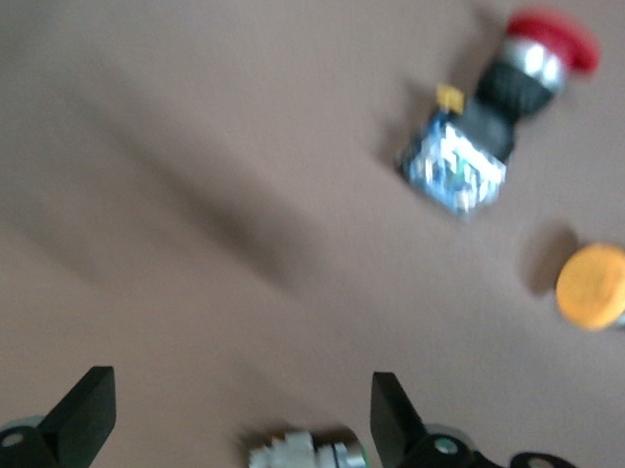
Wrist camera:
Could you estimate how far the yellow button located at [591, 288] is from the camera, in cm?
19.4cm
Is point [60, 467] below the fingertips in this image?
yes
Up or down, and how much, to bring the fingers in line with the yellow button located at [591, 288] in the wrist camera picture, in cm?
3.4cm up
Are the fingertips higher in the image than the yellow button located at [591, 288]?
no
